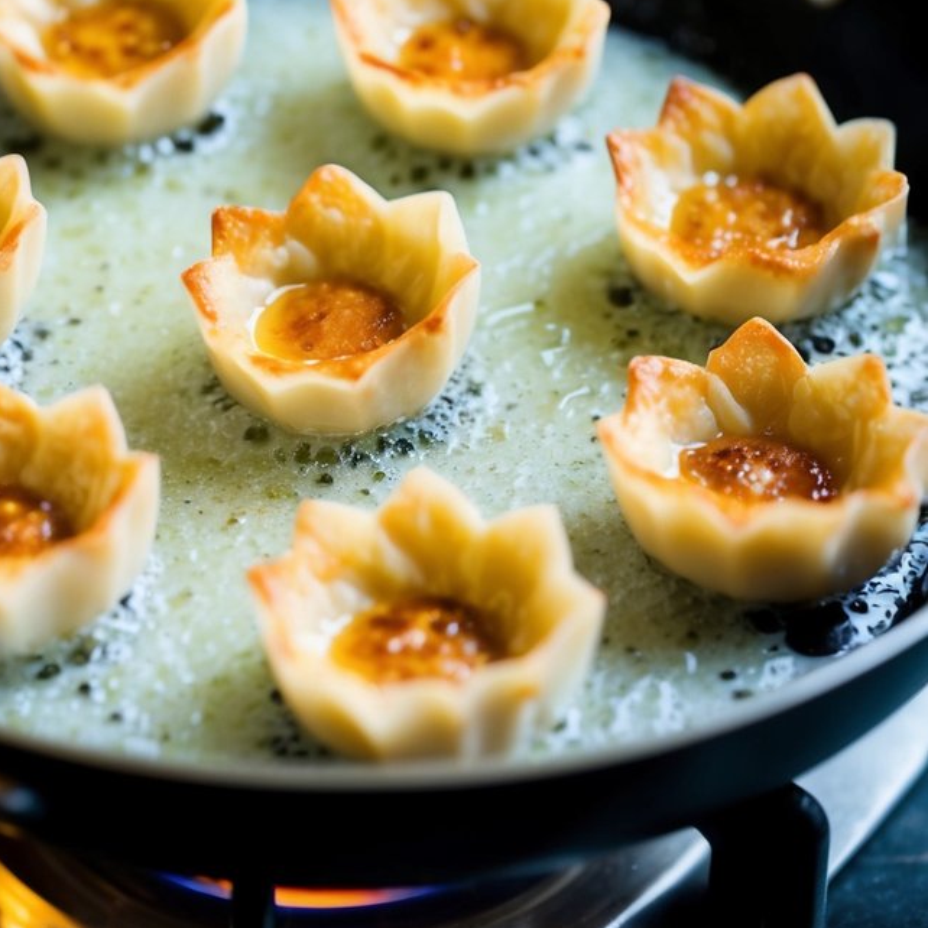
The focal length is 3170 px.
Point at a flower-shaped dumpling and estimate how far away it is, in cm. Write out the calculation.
Position in the image: (425, 625)
Opposite edges: (258, 617), (602, 628)
Span in pixels = √((602 - 258)² + (628 - 617)²) = 344 px
True span ≈ 5.3 cm
Depth = focal length · true span / span in pixels = 3170 · 5.3 / 344 = 48.8 cm
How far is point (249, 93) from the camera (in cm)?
63.5
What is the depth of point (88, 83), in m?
0.604
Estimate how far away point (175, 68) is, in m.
0.605
